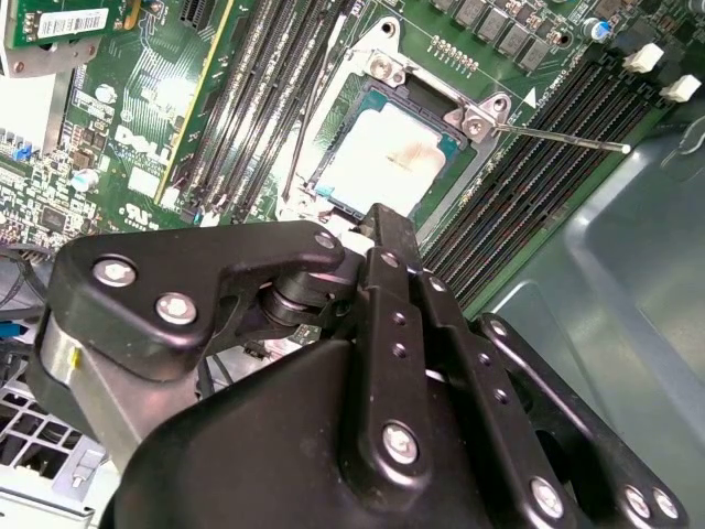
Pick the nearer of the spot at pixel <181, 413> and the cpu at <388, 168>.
the spot at pixel <181, 413>
